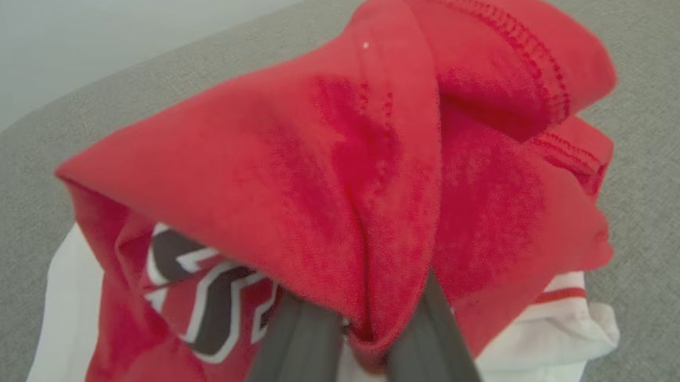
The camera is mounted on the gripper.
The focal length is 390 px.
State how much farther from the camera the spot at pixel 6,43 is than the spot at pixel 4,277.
approx. 0.25 meters
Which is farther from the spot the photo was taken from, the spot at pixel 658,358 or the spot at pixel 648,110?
the spot at pixel 648,110
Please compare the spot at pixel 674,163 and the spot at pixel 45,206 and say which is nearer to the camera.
the spot at pixel 674,163
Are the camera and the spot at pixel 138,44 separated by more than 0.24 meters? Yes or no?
yes
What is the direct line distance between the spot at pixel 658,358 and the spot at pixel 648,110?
approx. 0.14 meters
